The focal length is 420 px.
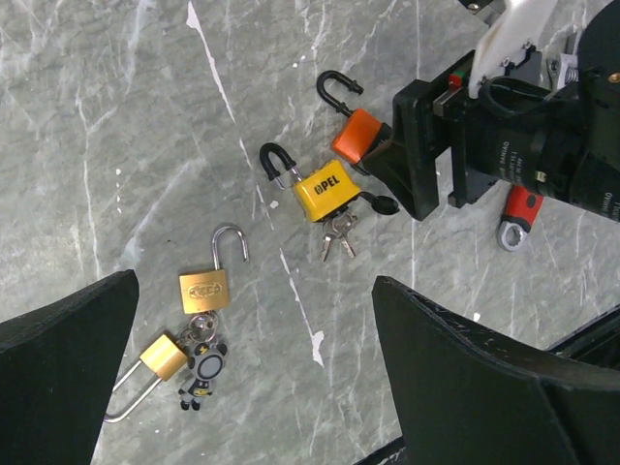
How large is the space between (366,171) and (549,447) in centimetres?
33.4

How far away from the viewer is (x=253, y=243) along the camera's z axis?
1.152ft

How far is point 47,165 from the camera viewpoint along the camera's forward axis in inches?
11.40

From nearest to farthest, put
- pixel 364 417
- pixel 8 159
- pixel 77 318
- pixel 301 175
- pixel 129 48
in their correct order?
pixel 77 318
pixel 8 159
pixel 129 48
pixel 301 175
pixel 364 417

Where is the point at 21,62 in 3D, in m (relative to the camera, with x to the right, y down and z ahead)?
(-0.208, -0.123, 0.282)

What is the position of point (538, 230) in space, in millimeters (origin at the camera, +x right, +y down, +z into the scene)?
(243, -3, 471)

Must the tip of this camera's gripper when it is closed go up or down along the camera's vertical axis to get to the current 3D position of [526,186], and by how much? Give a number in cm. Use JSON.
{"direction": "up", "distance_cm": 4.5}

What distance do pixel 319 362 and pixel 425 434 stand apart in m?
0.285

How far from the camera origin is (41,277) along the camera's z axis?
290 millimetres

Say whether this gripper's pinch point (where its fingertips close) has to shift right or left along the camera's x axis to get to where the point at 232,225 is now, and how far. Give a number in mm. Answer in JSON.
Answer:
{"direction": "left", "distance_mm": 44}

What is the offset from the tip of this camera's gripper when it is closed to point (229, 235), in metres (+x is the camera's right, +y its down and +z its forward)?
(-0.047, -0.016, 0.195)

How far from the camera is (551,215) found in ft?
1.570

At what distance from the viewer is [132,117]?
0.311 m

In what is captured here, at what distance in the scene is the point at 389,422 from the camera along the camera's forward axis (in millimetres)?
408

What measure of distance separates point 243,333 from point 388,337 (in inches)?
9.43

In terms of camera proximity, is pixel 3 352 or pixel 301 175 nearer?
pixel 3 352

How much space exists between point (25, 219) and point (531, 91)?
0.342m

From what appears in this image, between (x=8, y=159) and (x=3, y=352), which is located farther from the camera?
(x=8, y=159)

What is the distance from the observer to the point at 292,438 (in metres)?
0.369

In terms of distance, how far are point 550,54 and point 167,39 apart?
1.317 ft

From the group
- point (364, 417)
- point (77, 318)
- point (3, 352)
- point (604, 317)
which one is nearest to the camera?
point (3, 352)

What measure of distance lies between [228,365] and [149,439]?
84 mm

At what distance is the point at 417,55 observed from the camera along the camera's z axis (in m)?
0.408

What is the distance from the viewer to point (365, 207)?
0.392 m

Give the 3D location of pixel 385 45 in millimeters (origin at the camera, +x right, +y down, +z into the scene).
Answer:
(69, -173, 394)

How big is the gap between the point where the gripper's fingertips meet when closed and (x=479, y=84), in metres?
0.182

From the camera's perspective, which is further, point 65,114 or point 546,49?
point 546,49
